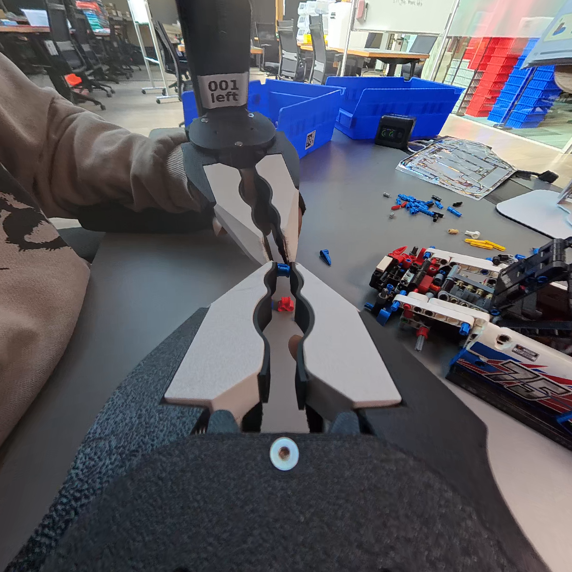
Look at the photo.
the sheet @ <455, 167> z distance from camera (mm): 461
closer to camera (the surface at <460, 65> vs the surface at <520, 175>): surface at <520, 175>
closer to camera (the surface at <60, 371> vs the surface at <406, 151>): surface at <60, 371>
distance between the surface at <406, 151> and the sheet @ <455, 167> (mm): 138
